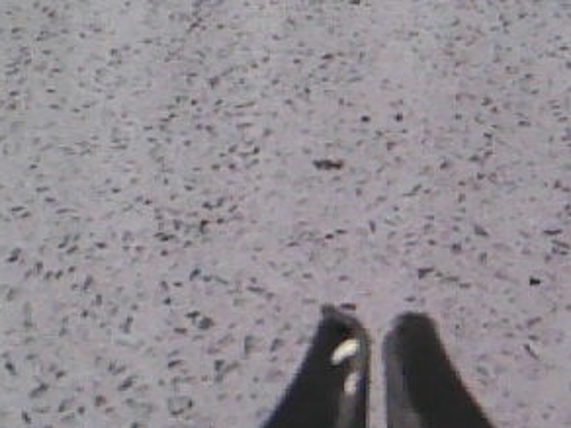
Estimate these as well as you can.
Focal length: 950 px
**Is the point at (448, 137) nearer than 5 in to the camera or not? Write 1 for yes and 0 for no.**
0

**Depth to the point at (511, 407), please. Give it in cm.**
15.7 cm

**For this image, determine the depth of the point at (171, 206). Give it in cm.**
19.2 cm

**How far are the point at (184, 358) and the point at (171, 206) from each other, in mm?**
37 mm

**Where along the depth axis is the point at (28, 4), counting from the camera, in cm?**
24.5 cm

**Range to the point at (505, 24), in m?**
0.239 m

